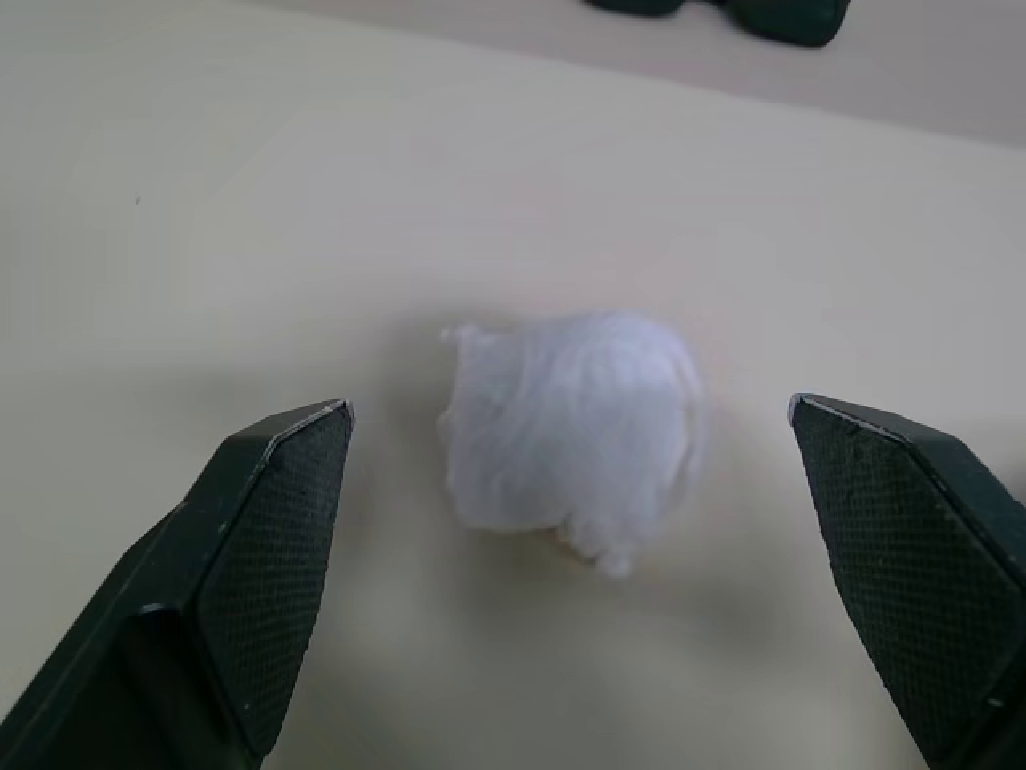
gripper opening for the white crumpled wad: 0.047 m
